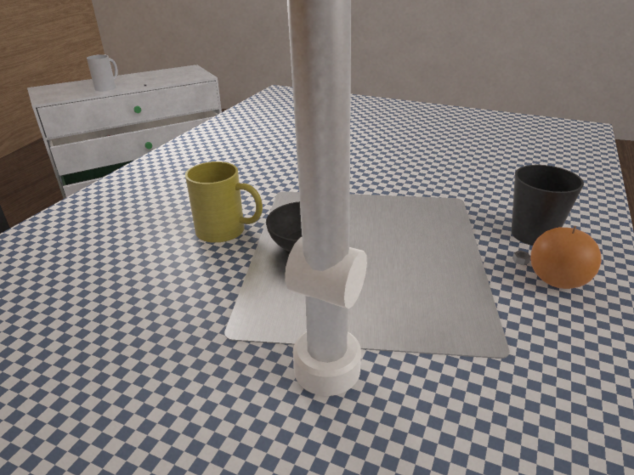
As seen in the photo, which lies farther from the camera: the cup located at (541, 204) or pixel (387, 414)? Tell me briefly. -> The more distant is the cup located at (541, 204).
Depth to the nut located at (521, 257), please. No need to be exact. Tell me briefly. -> Estimated at 0.65 m.
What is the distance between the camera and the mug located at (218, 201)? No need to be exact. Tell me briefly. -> Maybe 0.67 m.
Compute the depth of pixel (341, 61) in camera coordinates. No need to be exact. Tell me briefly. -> 0.31 m or so.
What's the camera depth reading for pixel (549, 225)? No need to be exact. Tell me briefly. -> The camera is 0.66 m from pixel (549, 225).
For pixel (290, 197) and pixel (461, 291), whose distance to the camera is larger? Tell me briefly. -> That's pixel (290, 197).
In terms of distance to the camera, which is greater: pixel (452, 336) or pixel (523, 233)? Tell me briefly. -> Pixel (523, 233) is the farther one.
